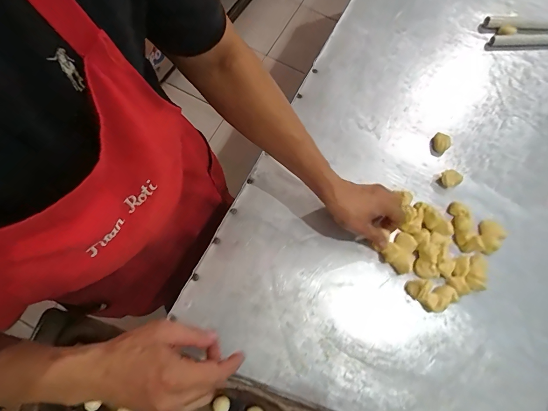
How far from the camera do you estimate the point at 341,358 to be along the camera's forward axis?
510mm

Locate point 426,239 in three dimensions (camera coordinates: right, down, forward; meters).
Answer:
(0.260, 0.058, 0.558)

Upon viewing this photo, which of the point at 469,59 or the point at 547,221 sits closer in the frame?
the point at 547,221

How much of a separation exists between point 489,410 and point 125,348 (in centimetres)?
53.4

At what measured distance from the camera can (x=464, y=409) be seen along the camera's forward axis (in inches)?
19.70

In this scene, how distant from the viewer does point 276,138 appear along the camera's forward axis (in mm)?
443

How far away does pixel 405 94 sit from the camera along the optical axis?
0.672m

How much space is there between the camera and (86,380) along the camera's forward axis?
314 mm

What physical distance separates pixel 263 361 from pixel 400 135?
48.6 centimetres

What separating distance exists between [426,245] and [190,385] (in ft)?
1.397

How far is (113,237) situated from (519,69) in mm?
856

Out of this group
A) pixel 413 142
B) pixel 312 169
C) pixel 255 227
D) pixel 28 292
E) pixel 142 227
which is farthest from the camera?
pixel 413 142

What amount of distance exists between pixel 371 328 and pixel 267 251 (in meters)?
0.209

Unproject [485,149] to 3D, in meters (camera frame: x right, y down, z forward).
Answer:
(0.420, -0.112, 0.649)

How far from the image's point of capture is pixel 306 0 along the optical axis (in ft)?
6.289

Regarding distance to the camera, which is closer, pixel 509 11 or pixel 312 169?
pixel 312 169

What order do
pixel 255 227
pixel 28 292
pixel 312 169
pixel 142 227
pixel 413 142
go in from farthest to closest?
pixel 413 142 > pixel 255 227 > pixel 312 169 > pixel 142 227 > pixel 28 292

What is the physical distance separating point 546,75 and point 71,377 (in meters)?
0.987

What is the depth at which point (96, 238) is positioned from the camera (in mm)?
313

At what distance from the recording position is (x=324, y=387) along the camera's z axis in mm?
497

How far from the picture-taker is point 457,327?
0.536 m

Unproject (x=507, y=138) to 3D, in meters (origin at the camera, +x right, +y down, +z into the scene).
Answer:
(0.470, -0.134, 0.657)
